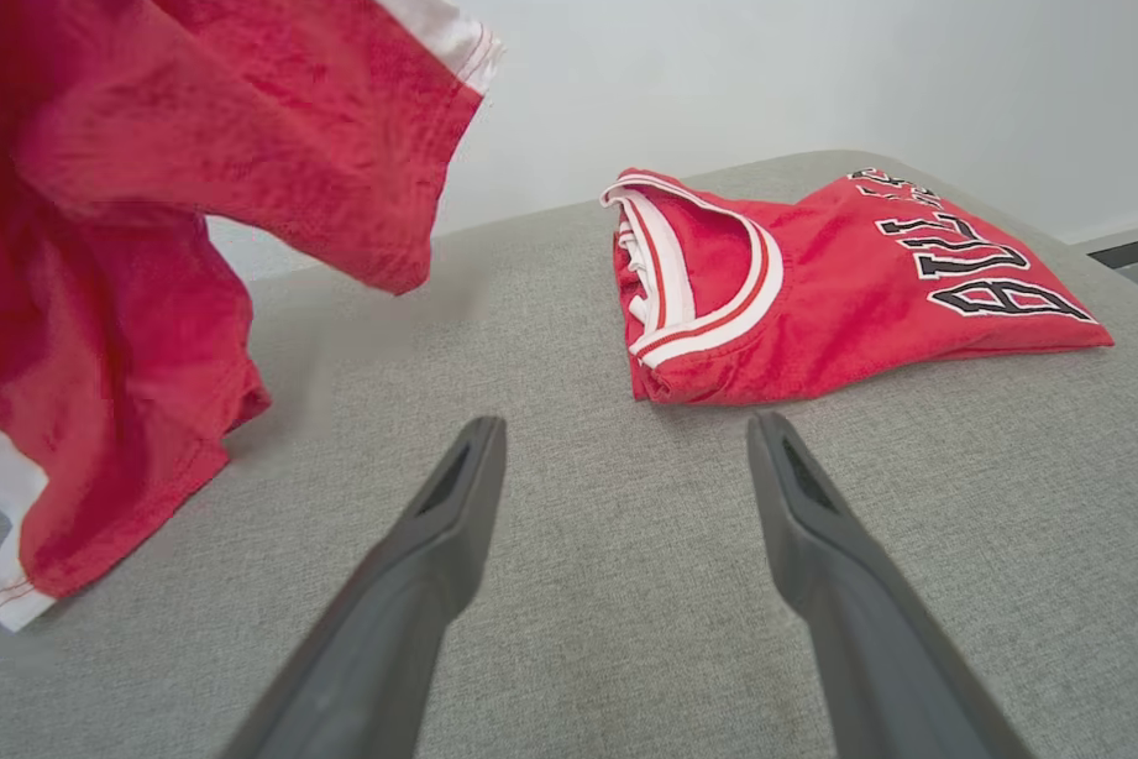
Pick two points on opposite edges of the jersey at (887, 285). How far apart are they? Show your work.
Actual size ≈ 21.8 cm
Endpoints: (618, 287), (1063, 285)
Size in the image = √((1063 − 618)² + (287 − 285)²) = 445 px
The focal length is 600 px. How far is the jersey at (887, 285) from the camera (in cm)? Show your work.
Depth = focal length × actual size ÷ size in the image = 600 × 21.8 ÷ 445 = 29.4 cm
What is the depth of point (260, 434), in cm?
28.3
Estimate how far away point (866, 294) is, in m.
0.266
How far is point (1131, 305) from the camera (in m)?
0.299
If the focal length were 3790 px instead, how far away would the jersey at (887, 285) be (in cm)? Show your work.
Depth = focal length × actual size ÷ size in the image = 3790 × 21.8 ÷ 445 = 185.7 cm
